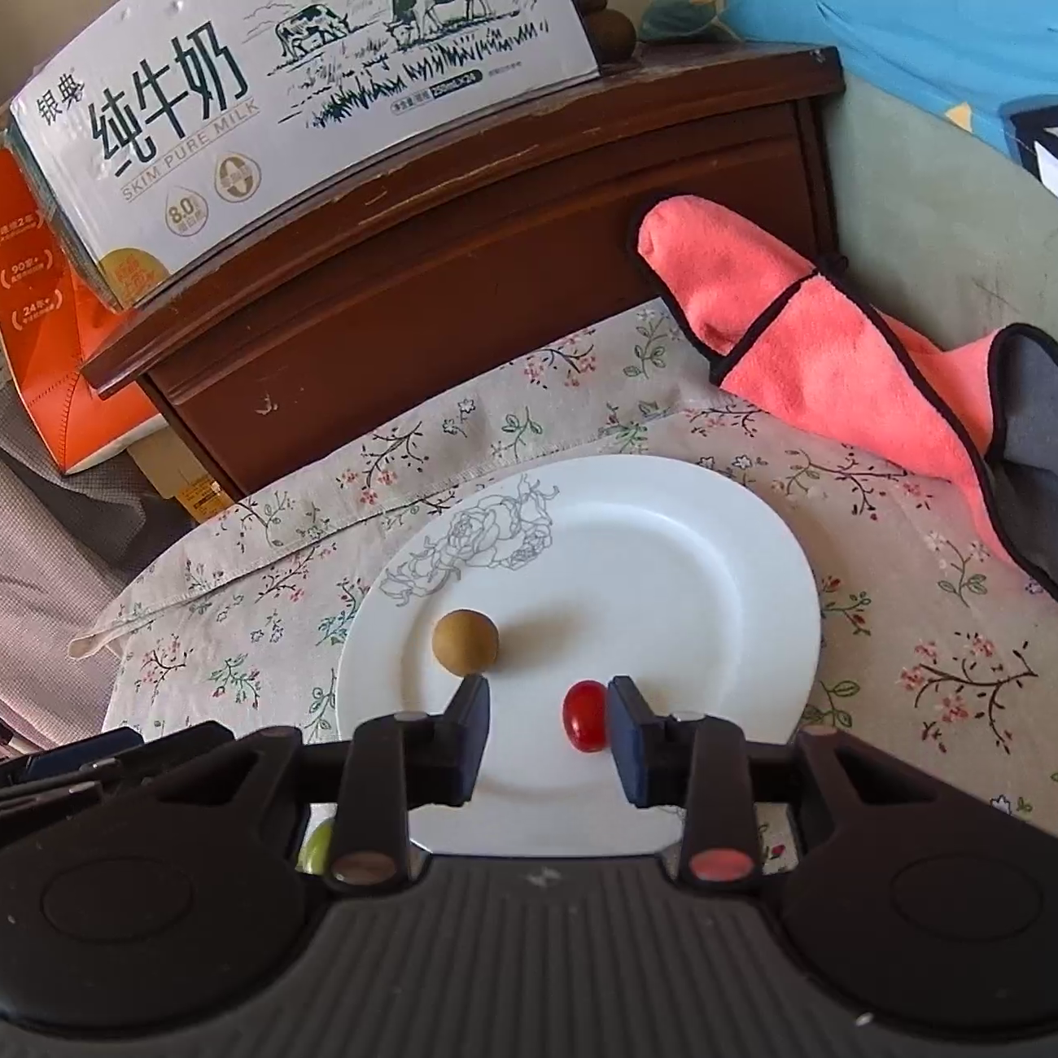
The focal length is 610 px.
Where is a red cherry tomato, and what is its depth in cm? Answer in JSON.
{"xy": [585, 715], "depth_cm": 20.3}
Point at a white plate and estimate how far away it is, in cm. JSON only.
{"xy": [711, 505], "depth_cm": 26.3}
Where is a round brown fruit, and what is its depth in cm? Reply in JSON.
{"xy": [464, 640], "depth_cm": 24.1}
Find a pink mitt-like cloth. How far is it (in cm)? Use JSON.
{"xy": [833, 342], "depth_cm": 27.6}
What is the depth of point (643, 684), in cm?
22.3
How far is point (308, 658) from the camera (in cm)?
29.4
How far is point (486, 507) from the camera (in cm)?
30.9
